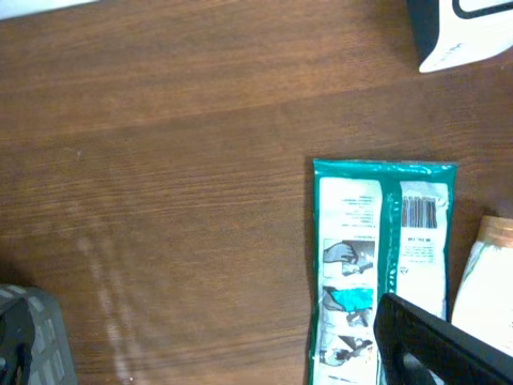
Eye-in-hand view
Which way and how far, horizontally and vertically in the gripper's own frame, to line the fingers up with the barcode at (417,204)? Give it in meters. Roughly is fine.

right: 0.21 m / down: 0.09 m

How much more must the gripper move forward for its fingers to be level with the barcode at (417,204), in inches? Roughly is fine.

9 in

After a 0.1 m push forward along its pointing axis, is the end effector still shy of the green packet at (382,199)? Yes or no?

yes

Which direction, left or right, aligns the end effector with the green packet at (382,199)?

right

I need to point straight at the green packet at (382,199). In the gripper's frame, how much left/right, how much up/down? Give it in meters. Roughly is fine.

right: 0.18 m / down: 0.09 m

